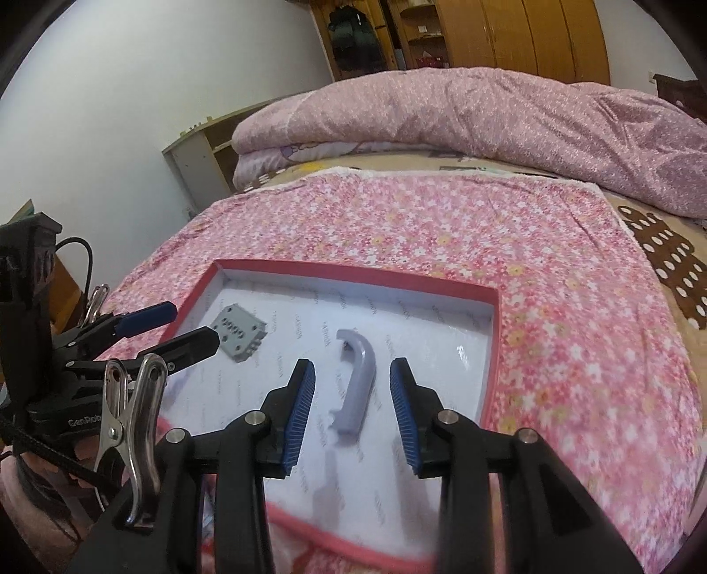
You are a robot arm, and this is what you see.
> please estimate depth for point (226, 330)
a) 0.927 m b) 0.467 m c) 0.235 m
c
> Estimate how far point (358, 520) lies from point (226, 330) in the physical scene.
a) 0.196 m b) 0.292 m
a
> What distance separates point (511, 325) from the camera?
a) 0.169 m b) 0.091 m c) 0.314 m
a
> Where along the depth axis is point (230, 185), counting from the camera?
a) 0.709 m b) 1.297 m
b
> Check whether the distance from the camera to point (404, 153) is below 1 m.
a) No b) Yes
b
